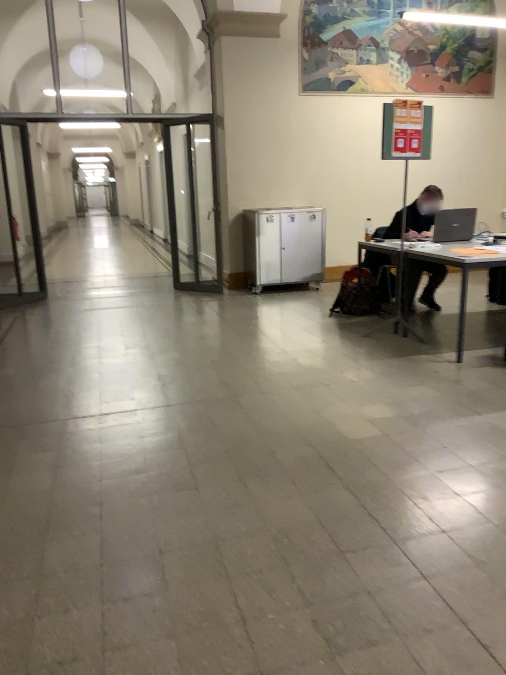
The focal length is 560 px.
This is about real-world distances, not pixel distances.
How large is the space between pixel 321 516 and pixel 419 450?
742mm

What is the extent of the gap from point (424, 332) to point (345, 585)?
3.21 m

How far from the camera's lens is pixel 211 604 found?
5.60 feet

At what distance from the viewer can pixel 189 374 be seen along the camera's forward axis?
3.84 m

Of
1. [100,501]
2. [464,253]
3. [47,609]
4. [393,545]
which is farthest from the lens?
[464,253]

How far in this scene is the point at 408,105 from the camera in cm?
430

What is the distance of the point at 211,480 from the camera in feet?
8.02

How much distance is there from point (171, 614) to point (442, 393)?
227cm

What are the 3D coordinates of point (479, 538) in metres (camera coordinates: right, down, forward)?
(0.81, 0.73, 1.99)

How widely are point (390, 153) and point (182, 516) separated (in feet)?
10.6

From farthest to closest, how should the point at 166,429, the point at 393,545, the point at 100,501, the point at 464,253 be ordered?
the point at 464,253
the point at 166,429
the point at 100,501
the point at 393,545

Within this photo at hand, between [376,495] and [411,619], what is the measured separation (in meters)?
0.68

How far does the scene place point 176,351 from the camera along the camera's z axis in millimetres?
4375

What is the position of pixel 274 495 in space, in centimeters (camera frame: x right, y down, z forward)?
(9, 68, 230)

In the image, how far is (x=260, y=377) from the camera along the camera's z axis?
3754 mm

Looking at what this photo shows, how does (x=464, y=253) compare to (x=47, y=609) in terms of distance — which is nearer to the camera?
(x=47, y=609)

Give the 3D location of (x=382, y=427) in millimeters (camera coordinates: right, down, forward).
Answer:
(680, 506, 2932)

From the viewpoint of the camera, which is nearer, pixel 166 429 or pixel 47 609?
pixel 47 609

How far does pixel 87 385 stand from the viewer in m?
3.69

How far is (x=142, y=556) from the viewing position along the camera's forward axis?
1.94 metres

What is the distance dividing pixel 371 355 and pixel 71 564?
108 inches

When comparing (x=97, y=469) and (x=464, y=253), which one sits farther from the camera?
(x=464, y=253)

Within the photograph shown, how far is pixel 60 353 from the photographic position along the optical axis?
4387mm
